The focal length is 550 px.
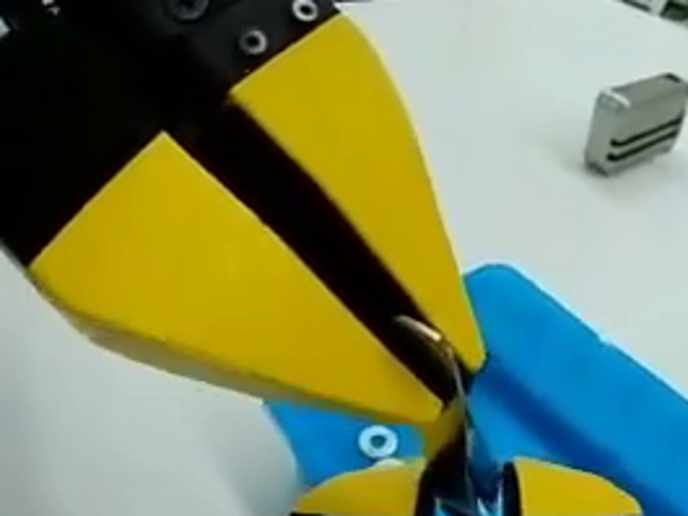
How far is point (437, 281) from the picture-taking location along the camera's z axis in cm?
7.0

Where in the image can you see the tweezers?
[463,442]

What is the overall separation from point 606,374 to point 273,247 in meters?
0.20

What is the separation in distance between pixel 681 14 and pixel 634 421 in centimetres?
317.6

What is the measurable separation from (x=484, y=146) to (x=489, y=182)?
0.189 ft

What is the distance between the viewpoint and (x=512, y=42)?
0.66 m

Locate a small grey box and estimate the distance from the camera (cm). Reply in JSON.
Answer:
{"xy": [634, 120], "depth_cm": 38.7}

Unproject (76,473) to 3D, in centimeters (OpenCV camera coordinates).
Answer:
(-13.0, 10.2, 22.2)

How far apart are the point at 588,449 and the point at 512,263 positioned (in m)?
0.14

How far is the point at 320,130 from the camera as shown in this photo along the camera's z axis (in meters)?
0.06

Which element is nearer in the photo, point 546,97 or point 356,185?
point 356,185

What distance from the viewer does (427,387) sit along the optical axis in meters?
0.07

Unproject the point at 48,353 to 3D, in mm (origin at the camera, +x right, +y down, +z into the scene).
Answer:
(-168, 57, 273)

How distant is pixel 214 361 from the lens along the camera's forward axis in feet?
0.19

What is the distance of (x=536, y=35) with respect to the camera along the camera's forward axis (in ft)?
2.28

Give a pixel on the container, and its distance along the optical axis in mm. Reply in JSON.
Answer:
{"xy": [665, 470], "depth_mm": 191}

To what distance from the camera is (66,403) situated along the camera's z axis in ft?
0.82

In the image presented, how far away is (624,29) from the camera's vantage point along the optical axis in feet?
2.49

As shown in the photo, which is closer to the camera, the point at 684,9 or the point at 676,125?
the point at 676,125

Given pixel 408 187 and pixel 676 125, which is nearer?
pixel 408 187
